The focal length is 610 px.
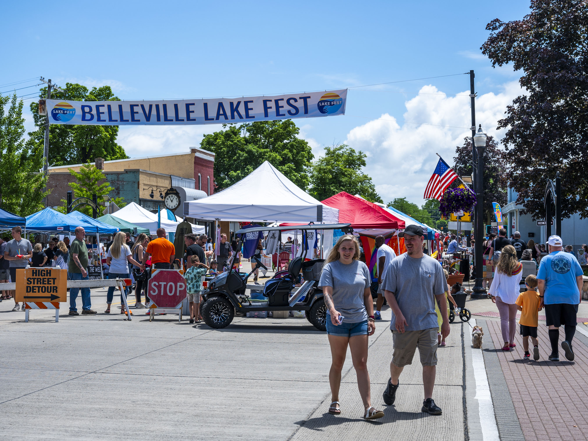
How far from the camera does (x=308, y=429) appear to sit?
5.31m

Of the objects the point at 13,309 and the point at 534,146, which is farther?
the point at 534,146

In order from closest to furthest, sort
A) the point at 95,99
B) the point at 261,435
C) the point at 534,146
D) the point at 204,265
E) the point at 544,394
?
the point at 261,435 < the point at 544,394 < the point at 204,265 < the point at 534,146 < the point at 95,99

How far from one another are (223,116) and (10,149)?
1587 cm

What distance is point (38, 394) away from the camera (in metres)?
6.45

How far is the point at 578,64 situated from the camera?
20.6m

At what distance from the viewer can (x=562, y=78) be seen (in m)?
20.2

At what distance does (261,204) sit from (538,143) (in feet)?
35.1

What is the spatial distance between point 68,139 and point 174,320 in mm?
53787

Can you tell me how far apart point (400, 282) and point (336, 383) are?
1136mm

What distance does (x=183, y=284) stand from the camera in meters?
12.8

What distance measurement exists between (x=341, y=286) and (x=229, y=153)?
177 feet

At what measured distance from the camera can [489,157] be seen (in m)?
53.6

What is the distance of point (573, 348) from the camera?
9.79 metres

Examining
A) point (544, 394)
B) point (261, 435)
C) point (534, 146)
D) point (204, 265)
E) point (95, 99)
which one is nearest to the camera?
point (261, 435)

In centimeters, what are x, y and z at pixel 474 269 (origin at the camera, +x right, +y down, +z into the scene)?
(660, 180, 2236)

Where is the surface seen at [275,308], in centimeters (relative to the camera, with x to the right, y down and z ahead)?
(-35, 172, 1178)

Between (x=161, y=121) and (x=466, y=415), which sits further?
(x=161, y=121)

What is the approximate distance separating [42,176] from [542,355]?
2570 cm

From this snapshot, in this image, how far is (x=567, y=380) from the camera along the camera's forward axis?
24.3 ft

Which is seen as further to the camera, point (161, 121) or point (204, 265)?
point (161, 121)

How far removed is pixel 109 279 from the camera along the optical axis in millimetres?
14165

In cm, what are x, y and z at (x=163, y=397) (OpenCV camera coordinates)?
(-138, 188, 640)
